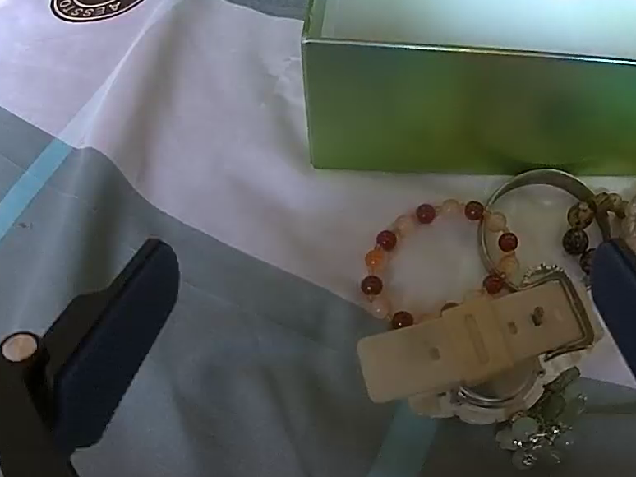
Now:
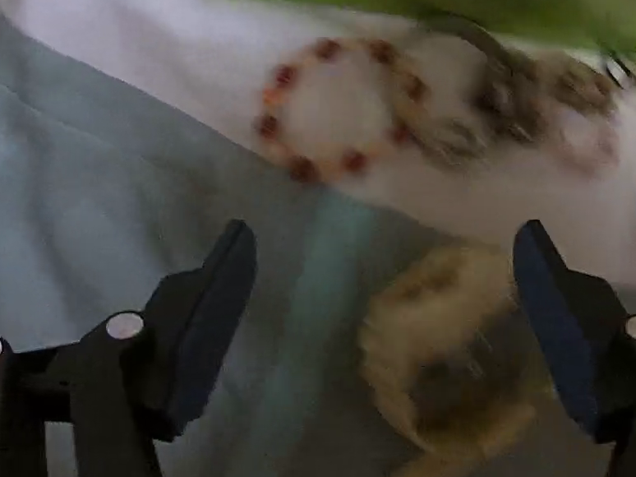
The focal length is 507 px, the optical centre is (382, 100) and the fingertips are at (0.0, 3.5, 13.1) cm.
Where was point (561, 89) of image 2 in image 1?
out of view
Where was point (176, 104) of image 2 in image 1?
[291, 270]
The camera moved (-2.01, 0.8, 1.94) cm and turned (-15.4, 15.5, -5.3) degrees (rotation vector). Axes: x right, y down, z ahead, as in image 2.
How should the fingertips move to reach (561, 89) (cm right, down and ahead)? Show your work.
Same point in image 1: out of view, so can't triangulate
Depth ~ 20.9 cm
Right of the camera ~ 7.7 cm
Down from the camera ~ -0.5 cm
Offset = (right, down, depth) - fingertips = (7.7, -0.5, 20.9) - (0.0, 3.5, 13.1) = (7.7, -4.0, 7.8) cm
Would closing now pinch that exact spot? no
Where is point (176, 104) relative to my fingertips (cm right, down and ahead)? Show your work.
Same point in image 1: (291, 270)
Lens distortion: too large to triangulate
Depth ~ 15.7 cm
Right of the camera ~ -6.8 cm
Down from the camera ~ 0.2 cm
Offset = (right, down, depth) - fingertips = (-6.8, 0.2, 15.7) - (0.0, 3.5, 13.1) = (-6.8, -3.3, 2.6) cm
Would closing now pinch that exact spot? no
